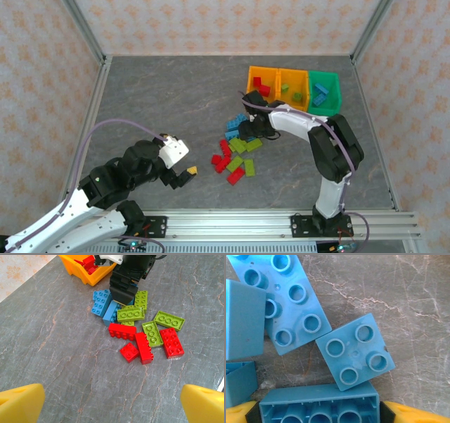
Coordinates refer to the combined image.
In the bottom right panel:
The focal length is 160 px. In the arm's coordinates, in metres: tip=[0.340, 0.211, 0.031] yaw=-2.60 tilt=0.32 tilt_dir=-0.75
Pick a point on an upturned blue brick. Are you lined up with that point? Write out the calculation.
Upturned blue brick: at (320, 413)
Spot straight below the gripper: (320, 408)
Offset right in the picture ≈ 0.001 m
Offset up in the picture ≈ 0.001 m
Picture right, in the arm's axes = (cos(yaw), sin(yaw)) = (cos(-2.60), sin(-2.60)) = (-0.857, -0.516)
Picture up, in the arm's axes = (-sin(yaw), cos(yaw)) = (0.516, -0.857)
Move = offset right × picture right + offset up × picture up = 0.001 × (-0.857, -0.516) + 0.001 × (0.516, -0.857) = (0.000, -0.001) m
Target = tip + move = (0.340, 0.211) + (0.000, -0.001) = (0.340, 0.210) m
Length of the move = √(0.000² + (-0.001)²) = 0.001 m
Lined up (within 0.02 m)? 0.001 < 0.02, so yes
